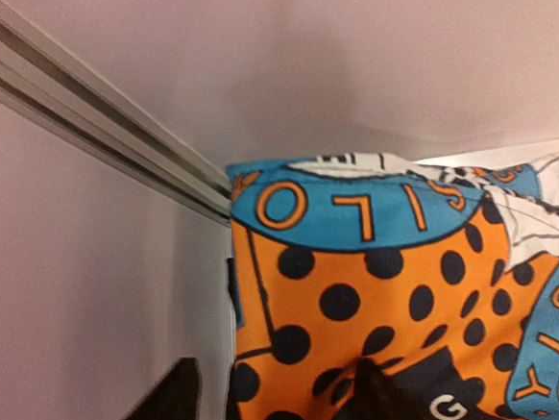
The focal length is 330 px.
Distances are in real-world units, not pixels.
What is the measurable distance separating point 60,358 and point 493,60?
0.950ft

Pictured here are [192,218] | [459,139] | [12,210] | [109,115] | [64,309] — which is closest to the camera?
[12,210]

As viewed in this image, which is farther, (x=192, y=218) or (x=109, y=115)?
(x=192, y=218)

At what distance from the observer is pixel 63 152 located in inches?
6.45

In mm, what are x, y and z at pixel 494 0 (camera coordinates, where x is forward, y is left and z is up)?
(108, -100, 97)

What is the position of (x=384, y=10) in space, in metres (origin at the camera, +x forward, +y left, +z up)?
(0.123, -0.048, 0.090)

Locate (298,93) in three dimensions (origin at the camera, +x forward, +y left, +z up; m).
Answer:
(0.183, -0.011, 0.068)

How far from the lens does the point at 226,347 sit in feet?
1.01

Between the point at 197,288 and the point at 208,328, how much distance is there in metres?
0.04

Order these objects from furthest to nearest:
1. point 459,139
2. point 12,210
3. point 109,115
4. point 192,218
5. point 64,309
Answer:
point 192,218
point 459,139
point 109,115
point 64,309
point 12,210

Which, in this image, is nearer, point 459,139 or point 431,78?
point 431,78

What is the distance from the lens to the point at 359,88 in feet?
0.58

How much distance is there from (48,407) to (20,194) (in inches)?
4.40

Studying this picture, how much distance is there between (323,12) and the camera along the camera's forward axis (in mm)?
127

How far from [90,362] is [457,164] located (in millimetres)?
304

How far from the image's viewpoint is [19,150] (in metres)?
0.13

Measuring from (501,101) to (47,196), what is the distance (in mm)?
289

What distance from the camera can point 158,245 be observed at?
0.24m

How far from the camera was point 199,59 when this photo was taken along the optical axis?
15.2 centimetres

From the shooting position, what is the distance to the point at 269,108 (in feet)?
0.65

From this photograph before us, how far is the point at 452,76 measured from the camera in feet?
0.53

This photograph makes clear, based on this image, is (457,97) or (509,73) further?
(457,97)

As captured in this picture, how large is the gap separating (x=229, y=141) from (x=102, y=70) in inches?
4.19
